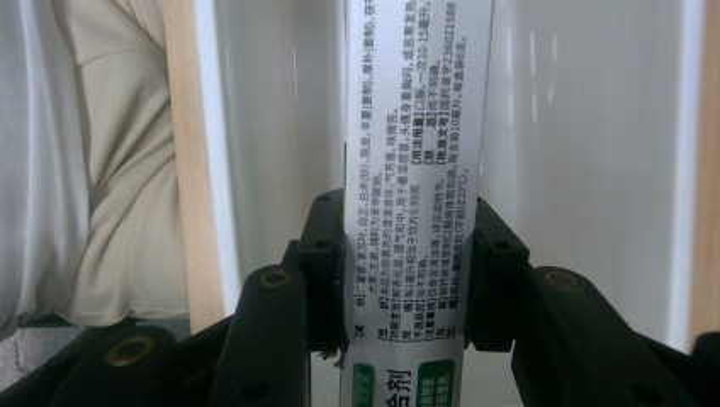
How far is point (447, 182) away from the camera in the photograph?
3.15 inches

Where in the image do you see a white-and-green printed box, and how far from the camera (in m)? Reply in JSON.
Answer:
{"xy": [416, 128], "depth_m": 0.078}

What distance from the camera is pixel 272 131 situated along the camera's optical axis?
0.224 m

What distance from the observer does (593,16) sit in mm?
242

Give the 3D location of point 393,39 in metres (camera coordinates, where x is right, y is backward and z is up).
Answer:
(0.007, -0.074, 0.033)

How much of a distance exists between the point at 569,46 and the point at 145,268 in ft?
1.209

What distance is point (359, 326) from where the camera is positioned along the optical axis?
0.283 feet

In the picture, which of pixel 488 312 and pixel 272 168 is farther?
pixel 272 168

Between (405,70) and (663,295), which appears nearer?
(405,70)

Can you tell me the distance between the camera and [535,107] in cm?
25.4

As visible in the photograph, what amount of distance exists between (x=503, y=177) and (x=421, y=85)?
0.672 ft

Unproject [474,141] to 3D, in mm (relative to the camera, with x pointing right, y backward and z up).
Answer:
(25, -79, 14)

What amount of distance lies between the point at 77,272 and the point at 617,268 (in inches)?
16.87

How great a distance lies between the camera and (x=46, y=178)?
0.878 feet

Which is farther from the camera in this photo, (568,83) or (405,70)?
(568,83)

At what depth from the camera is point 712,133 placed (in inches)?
10.12

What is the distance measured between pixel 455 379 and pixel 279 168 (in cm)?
17.2

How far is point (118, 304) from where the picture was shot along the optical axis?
0.325 m
